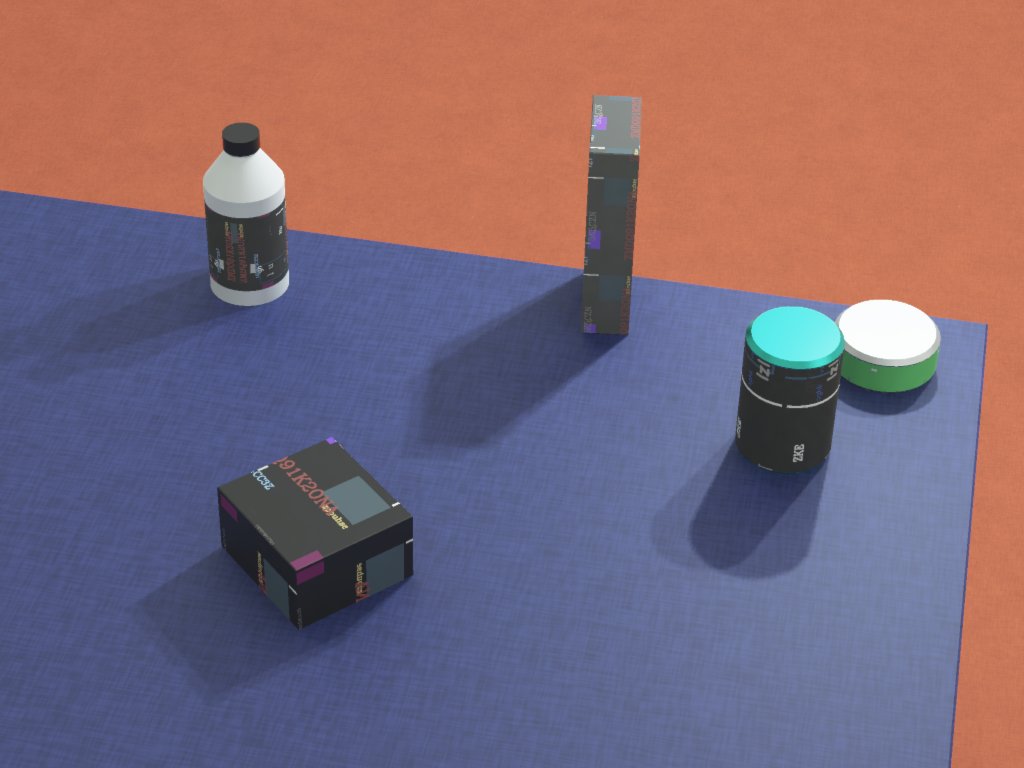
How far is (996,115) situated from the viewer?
3.695 metres

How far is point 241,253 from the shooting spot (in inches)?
77.89

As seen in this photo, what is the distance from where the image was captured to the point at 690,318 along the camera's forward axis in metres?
2.010

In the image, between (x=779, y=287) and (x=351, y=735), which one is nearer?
(x=351, y=735)

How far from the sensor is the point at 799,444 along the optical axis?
1.839 metres

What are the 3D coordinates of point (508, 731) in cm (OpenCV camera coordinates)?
(-0.2, 23.5, 165.2)

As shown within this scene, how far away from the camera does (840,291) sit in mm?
3343

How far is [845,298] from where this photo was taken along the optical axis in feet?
10.928

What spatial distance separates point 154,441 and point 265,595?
7.65 inches

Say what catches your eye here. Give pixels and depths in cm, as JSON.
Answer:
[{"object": "bottle", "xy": [246, 221], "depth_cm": 195.9}]

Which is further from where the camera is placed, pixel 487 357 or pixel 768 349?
pixel 487 357

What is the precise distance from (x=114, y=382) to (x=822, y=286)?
1606 millimetres

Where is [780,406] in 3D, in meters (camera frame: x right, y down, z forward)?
(0.200, 0.017, 1.817)

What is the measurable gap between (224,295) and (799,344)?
0.496 m

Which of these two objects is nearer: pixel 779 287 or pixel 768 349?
pixel 768 349

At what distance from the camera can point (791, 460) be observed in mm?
1848

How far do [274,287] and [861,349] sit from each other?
1.582 ft

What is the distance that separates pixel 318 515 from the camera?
172.8 centimetres
